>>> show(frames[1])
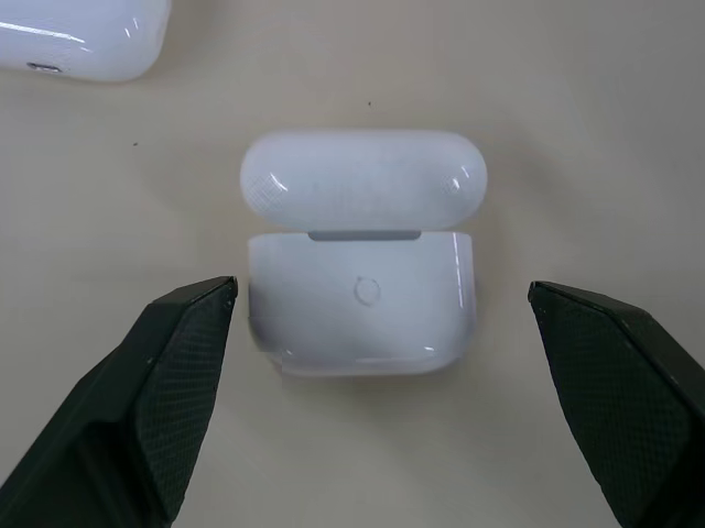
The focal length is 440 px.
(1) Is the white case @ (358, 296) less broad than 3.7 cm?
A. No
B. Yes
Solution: A
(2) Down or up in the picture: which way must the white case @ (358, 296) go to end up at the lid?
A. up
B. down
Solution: A
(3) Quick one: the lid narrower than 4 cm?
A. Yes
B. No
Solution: A
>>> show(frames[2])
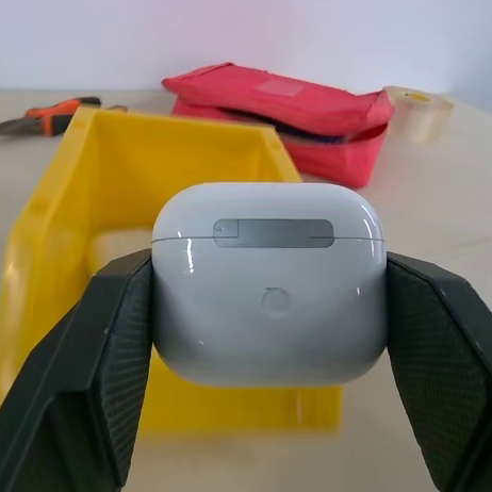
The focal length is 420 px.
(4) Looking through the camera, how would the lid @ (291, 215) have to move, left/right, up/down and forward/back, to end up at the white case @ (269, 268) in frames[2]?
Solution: Left: 0.4 cm; down: 1.1 cm; forward: 0.0 cm.
